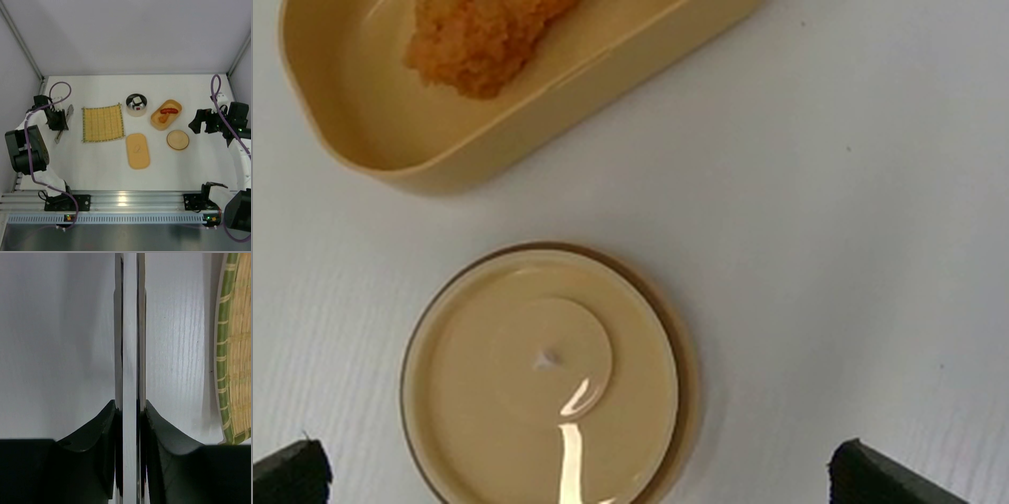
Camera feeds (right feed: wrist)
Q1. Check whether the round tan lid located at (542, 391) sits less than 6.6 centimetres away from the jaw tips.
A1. no

